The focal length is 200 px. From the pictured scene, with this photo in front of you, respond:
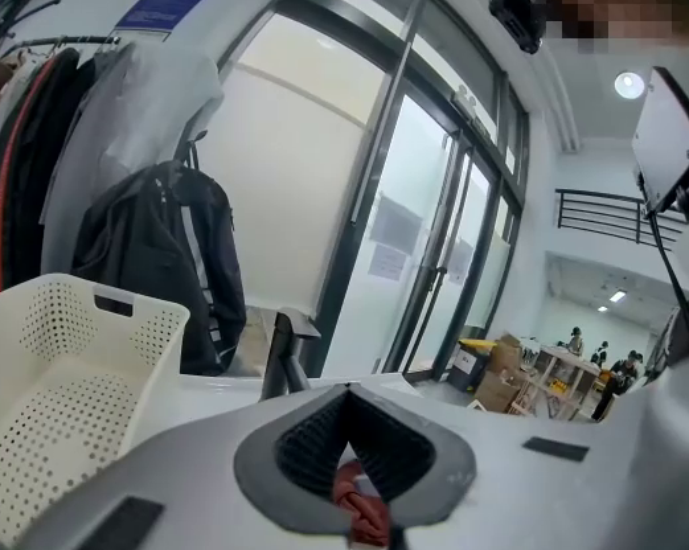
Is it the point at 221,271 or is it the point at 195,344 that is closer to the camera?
the point at 195,344

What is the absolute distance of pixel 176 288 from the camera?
320 mm

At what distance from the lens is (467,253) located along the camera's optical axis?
1.812 metres

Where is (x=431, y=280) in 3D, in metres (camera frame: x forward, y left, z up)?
(1.551, -0.709, -0.043)

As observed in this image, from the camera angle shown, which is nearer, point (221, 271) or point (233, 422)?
point (233, 422)

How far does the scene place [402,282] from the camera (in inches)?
58.10

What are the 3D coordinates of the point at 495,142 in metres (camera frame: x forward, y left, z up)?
(1.777, -1.736, 1.573)

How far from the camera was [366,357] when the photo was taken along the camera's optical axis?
148.4cm

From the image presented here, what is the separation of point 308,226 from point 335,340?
0.750m

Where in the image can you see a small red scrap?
(361, 501)

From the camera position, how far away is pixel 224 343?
48.4 centimetres

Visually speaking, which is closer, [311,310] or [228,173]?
[228,173]

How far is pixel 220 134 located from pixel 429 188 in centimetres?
138.6

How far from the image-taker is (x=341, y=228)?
1128 millimetres

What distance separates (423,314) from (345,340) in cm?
73.0

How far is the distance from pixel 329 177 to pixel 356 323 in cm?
93.9

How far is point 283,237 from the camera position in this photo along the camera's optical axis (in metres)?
1.022

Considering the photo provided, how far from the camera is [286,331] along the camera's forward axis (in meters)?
0.247
